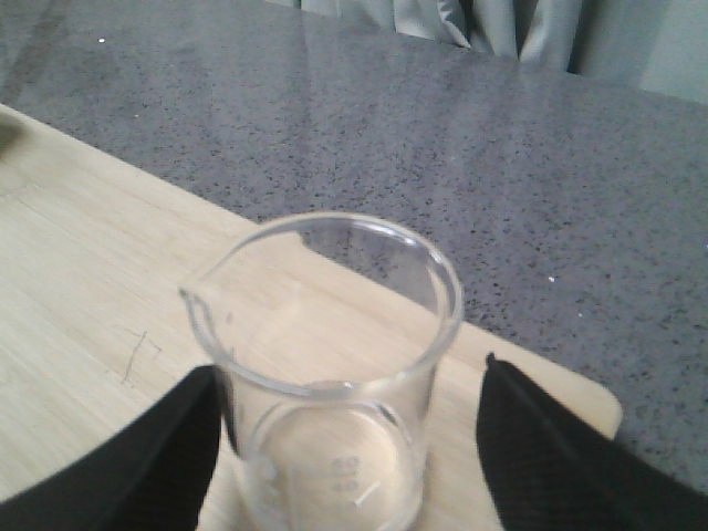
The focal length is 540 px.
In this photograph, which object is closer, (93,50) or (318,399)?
(318,399)

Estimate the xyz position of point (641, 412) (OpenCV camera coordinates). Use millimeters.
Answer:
(90, 50, 173)

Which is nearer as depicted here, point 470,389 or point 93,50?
point 470,389

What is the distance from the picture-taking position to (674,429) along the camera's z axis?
16.8 centimetres

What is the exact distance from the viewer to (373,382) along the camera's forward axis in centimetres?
14.2

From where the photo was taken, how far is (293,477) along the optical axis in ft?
0.42

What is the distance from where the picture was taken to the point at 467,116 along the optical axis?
1.176 ft

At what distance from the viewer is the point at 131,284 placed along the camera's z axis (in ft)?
0.62

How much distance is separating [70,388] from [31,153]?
0.16m

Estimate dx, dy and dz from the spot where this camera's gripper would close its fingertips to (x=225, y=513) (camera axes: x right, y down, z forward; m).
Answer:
(-0.031, 0.028, 0.007)

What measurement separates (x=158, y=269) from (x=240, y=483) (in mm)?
93

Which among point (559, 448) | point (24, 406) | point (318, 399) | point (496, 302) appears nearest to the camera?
point (559, 448)

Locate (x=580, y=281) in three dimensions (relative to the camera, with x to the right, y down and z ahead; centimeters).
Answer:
(9.2, 1.1, 22.5)

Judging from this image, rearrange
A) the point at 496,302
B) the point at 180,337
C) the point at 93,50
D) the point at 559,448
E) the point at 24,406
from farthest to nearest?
the point at 93,50 > the point at 496,302 > the point at 180,337 > the point at 24,406 > the point at 559,448

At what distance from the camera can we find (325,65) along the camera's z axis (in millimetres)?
431

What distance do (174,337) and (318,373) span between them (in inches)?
1.87

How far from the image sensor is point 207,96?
37.5 cm

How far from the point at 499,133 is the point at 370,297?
7.72 inches

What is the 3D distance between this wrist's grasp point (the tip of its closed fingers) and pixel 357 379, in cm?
4.0

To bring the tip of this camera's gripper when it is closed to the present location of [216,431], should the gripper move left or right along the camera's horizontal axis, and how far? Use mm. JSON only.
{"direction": "left", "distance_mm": 27}

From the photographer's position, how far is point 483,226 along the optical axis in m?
0.26

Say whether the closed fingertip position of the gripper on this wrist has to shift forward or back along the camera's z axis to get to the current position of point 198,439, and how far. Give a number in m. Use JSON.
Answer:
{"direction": "back", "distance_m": 0.023}

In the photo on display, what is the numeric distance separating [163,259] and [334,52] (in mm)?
316

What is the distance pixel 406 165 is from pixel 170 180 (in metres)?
0.13

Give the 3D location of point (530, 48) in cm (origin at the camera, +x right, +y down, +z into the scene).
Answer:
(14.0, -16.6, 44.2)

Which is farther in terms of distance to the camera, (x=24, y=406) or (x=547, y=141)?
(x=547, y=141)

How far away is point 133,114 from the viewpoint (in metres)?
0.35
